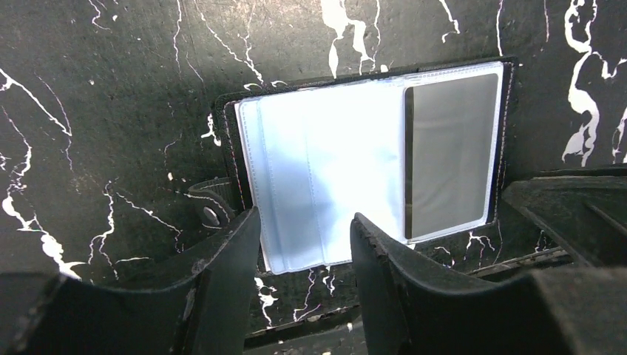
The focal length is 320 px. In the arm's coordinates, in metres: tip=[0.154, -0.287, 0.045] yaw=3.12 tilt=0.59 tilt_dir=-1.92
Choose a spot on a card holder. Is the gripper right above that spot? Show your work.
Card holder: pixel (314, 154)
Going straight down, the gripper lands at: (296, 205)
Gap right in the image ≈ 0.009 m
Gap up in the image ≈ 0.026 m
Image right, in the arm's axes = (cos(yaw), sin(yaw)) = (cos(3.12), sin(3.12)) = (-1.000, 0.022)
Image up, in the arm's axes = (-sin(yaw), cos(yaw)) = (-0.022, -1.000)
Move = gap right × image right + gap up × image up = 0.009 × (-1.000, 0.022) + 0.026 × (-0.022, -1.000) = (-0.010, -0.026) m
Target = tip + move = (0.154, -0.287) + (-0.010, -0.026) = (0.144, -0.313) m
Length of the move = √((-0.010)² + (-0.026)²) = 0.028 m
Lined up (within 0.02 m)? 0.028 ≥ 0.02, so no
